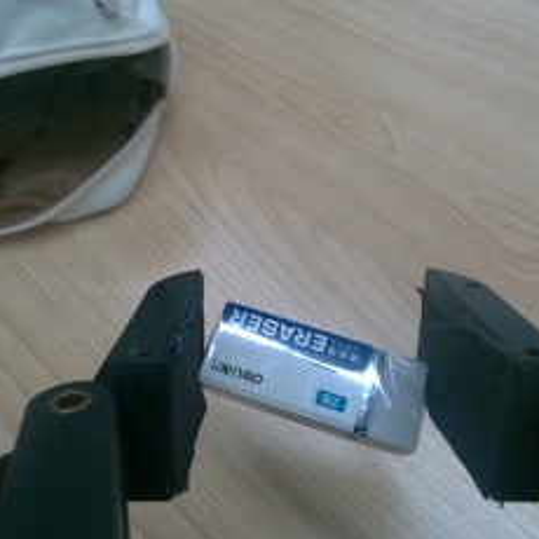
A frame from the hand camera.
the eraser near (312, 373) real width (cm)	1.5
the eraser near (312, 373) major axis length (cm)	3.6
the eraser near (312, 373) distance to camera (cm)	8.1
